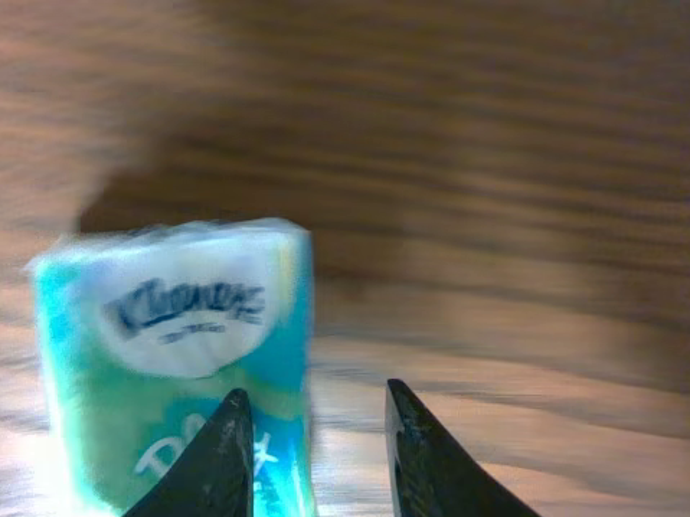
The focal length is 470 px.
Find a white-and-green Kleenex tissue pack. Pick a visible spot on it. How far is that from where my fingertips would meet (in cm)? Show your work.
Where the fingertips would meet: pixel (305, 428), depth ≈ 9.5 cm
White-and-green Kleenex tissue pack: pixel (175, 304), depth ≈ 8.3 cm
Forward = object depth - fingertip depth = 8.3 - 9.5 = -1.2 cm
Right of the fingertips ≈ -2.3 cm
Down from the fingertips ≈ -2.6 cm
Straight-line distance = √(forward² + right² + down²) = √((-1.2)² + (-2.3)² + (-2.6)²) = 3.7 cm
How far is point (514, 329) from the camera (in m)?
0.128
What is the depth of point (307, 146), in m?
0.114
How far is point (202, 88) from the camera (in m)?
0.109
